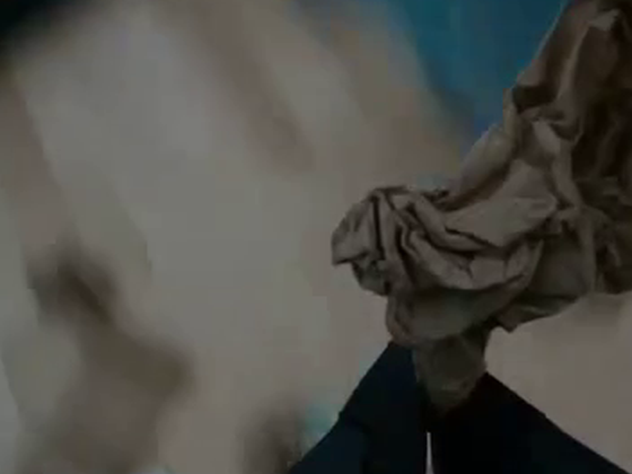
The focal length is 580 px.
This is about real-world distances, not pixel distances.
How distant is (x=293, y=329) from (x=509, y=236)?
0.921 ft

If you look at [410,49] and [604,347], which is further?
[410,49]

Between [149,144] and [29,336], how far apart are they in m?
0.156

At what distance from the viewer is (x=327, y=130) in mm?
392

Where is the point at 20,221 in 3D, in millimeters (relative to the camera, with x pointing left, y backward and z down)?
(217, -449, -10)

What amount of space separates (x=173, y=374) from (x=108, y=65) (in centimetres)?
25.4

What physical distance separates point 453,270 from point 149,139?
0.390 meters

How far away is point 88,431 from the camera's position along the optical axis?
0.372 m

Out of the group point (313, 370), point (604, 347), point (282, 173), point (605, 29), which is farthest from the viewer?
point (282, 173)

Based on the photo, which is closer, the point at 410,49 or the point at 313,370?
the point at 313,370

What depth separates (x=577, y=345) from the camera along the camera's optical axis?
0.974 feet

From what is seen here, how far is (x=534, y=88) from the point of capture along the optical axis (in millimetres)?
88

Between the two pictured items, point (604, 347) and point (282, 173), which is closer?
point (604, 347)

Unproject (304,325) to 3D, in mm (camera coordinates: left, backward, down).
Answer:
(6, -350, 54)

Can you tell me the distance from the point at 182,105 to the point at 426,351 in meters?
0.387

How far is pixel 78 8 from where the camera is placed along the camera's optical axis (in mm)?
507

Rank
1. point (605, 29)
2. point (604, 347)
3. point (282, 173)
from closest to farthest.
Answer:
point (605, 29)
point (604, 347)
point (282, 173)

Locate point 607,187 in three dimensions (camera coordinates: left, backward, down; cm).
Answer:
(-4.6, -8.9, -0.8)

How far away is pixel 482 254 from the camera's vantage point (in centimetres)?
8.0

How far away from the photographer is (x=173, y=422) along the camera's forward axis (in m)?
0.355

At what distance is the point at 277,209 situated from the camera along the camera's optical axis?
1.258 feet

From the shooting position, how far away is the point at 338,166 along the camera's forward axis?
38.0 centimetres

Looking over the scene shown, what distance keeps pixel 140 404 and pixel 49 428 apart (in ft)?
0.219
